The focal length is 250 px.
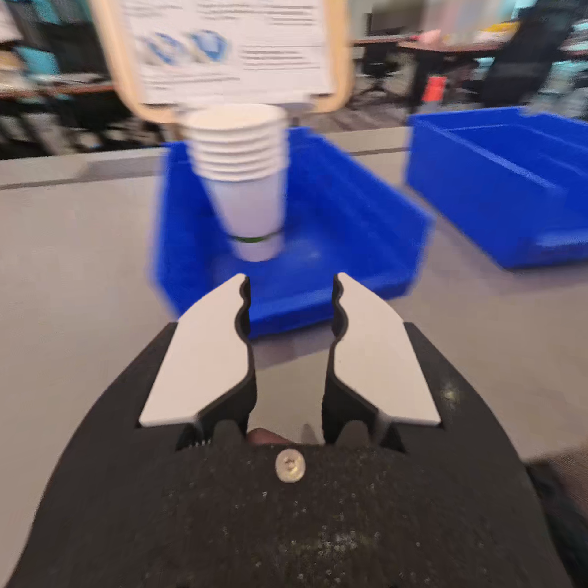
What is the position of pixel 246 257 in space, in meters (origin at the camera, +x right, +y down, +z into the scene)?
(-0.060, -0.047, 0.316)

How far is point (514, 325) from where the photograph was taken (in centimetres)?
24.7

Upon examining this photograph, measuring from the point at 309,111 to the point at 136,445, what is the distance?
1.568 feet

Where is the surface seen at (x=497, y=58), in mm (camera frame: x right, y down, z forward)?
(1631, -1889, 1977)

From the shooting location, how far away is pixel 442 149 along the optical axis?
350 mm

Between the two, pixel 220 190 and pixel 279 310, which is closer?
pixel 279 310

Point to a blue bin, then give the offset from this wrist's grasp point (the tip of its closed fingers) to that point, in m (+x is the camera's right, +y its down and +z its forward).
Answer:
[344,242], offset (0.069, -0.060, 0.190)

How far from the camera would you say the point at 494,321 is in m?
0.251

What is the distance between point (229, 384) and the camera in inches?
2.72

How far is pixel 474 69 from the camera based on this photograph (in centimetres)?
220.7

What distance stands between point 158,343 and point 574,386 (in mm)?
310

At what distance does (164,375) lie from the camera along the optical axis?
0.236ft

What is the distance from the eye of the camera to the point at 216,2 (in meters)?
0.337

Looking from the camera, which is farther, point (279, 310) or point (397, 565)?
point (279, 310)

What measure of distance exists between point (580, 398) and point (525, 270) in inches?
6.27

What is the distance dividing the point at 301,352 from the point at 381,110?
4.678 metres

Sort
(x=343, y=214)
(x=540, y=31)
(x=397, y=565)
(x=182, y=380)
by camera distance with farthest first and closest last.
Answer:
(x=540, y=31)
(x=343, y=214)
(x=182, y=380)
(x=397, y=565)

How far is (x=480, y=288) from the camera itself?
28.2 centimetres
